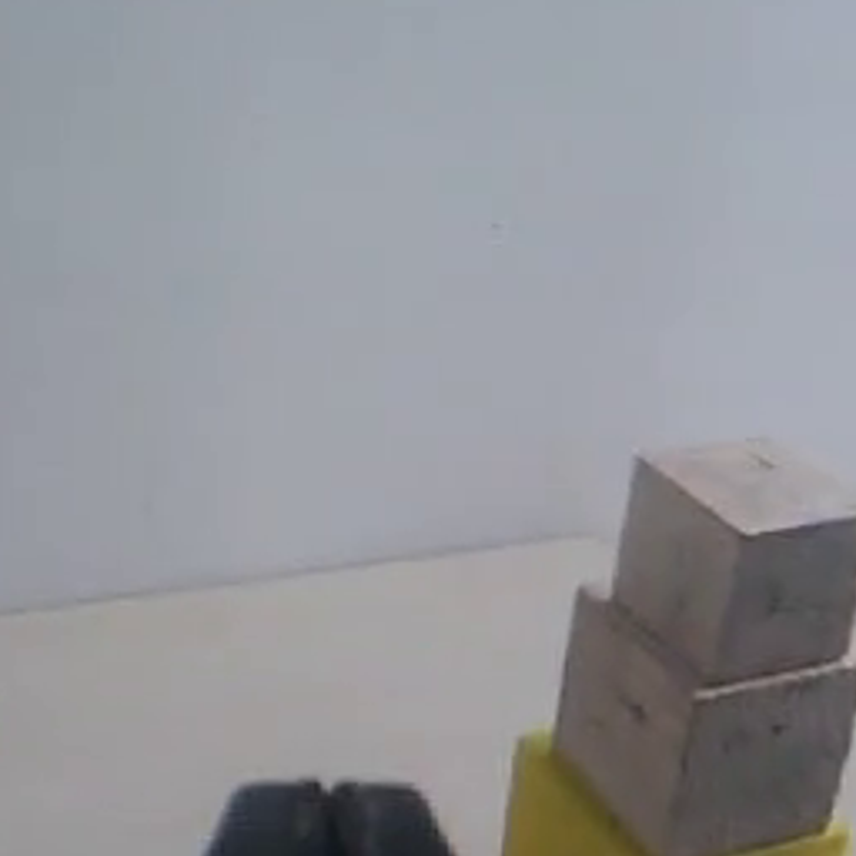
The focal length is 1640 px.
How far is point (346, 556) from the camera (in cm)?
76.5
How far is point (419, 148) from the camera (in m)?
0.68
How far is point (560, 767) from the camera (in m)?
0.41
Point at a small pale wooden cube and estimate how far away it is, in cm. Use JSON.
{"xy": [743, 560], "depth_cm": 34.7}
